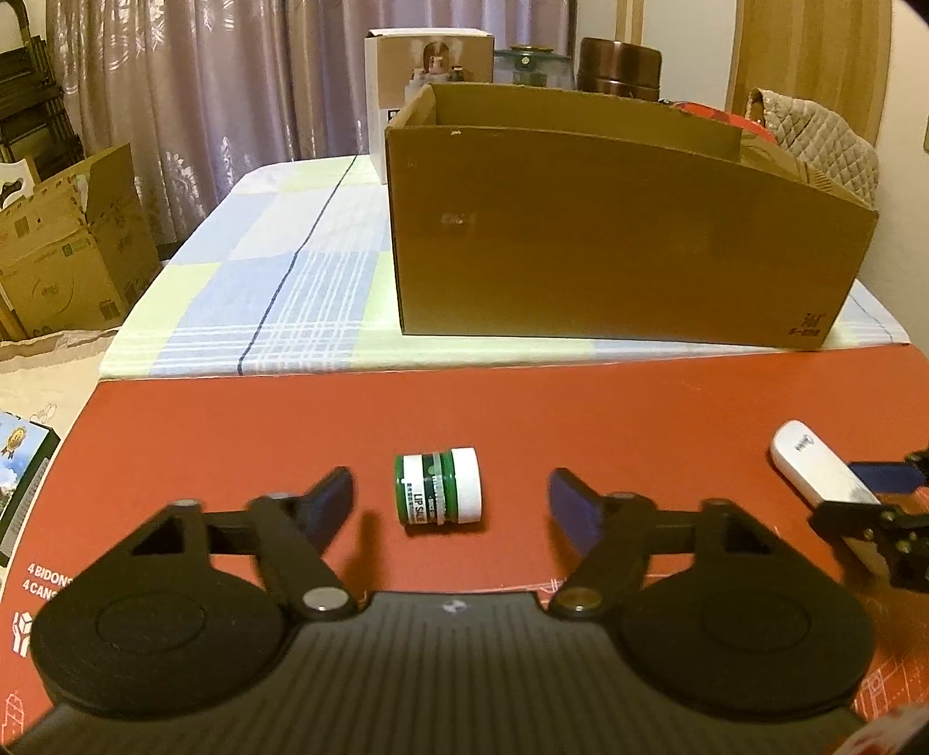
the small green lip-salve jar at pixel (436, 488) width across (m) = 0.03
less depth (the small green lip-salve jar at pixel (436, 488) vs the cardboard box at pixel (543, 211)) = small green lip-salve jar
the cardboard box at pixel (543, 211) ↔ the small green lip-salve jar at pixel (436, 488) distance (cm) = 14
